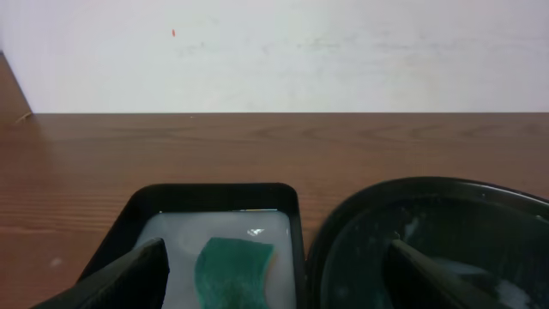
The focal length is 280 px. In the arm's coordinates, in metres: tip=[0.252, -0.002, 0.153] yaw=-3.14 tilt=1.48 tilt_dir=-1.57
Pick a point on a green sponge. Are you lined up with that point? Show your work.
Green sponge: at (233, 260)
Going straight down, the gripper lands: below the picture
Error right in the picture: about -0.037 m
Error up in the picture: about 0.100 m
Picture right, in the arm's axes = (cos(yaw), sin(yaw)) = (cos(-3.14), sin(-3.14)) = (-1.000, -0.002)
Picture up, in the arm's axes = (-sin(yaw), cos(yaw)) = (0.002, -1.000)
Move = error right * picture right + error up * picture up = -0.037 * (-1.000, -0.002) + 0.100 * (0.002, -1.000) = (0.037, -0.100) m
New position = tip + move = (0.252, -0.002) + (0.037, -0.100) = (0.289, -0.102) m
Length of the move = sqrt(0.037^2 + (-0.100)^2) = 0.107 m
Lined up (within 0.02 m)? 0.107 >= 0.02, so no
